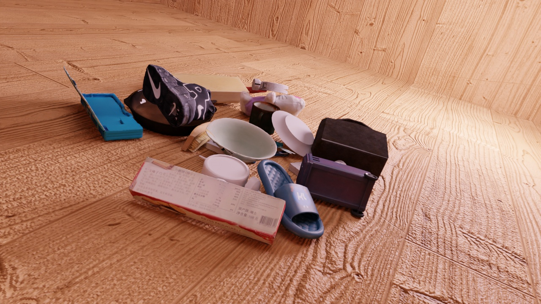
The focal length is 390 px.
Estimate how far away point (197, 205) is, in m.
0.67
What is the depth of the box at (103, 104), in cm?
95.9
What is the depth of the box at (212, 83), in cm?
136.5
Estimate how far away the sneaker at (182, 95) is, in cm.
103.3
